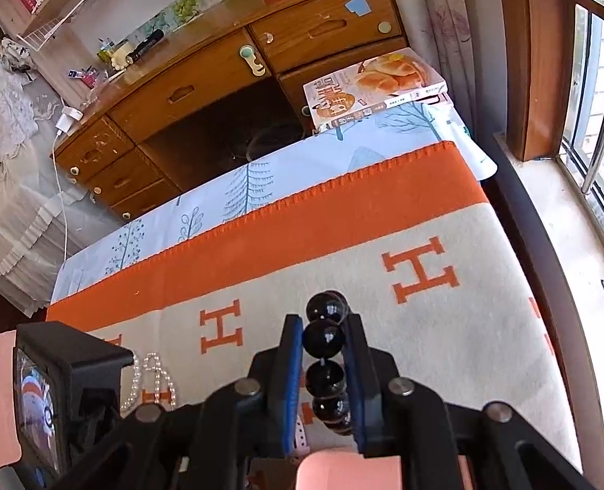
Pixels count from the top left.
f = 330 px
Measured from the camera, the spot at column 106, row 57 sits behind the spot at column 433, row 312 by 781 mm.
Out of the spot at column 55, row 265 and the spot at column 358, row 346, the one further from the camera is the spot at column 55, row 265.
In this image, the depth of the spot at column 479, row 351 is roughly 178 mm.
